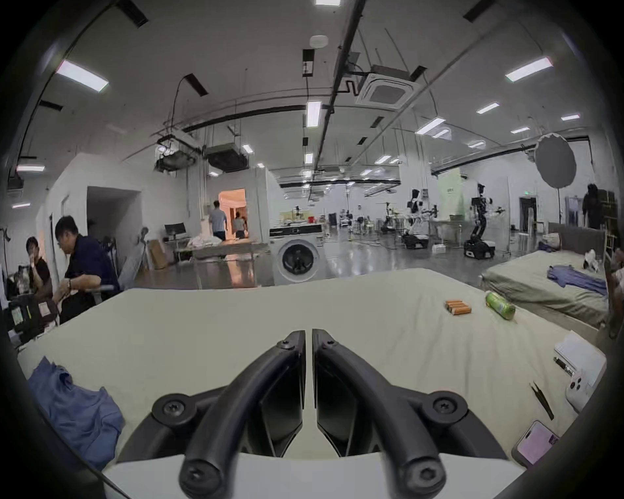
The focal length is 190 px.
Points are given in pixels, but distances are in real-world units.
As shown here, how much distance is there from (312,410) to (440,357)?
30.5cm

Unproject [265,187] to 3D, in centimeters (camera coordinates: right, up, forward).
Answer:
(-171.8, 232.2, 660.6)

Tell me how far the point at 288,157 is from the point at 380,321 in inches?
346.31

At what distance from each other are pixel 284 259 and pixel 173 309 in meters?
1.456

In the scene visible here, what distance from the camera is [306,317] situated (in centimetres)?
59.7

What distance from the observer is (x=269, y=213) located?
6.796 m

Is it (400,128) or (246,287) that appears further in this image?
(400,128)

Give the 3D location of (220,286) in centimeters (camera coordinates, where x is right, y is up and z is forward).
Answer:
(-149.2, -60.8, 277.1)

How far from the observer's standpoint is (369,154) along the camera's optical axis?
773.8cm

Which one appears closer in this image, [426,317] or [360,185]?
[426,317]

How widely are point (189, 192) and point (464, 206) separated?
28.606 feet

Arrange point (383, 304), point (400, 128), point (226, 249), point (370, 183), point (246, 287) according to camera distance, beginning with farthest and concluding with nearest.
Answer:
1. point (370, 183)
2. point (400, 128)
3. point (246, 287)
4. point (226, 249)
5. point (383, 304)

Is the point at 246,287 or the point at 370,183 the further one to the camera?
the point at 370,183

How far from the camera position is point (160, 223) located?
460.1cm

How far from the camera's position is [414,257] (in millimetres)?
3617

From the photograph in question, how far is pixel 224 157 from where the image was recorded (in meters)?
5.160

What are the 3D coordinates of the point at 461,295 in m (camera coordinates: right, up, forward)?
(0.602, -0.183, 0.582)

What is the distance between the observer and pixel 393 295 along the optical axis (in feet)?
2.271

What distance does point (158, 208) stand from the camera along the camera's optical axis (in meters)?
4.510

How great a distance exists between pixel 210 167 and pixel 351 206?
605.3 centimetres

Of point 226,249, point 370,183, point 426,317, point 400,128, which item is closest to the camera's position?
point 426,317

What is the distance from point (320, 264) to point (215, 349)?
5.553 ft

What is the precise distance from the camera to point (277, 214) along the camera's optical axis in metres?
7.818
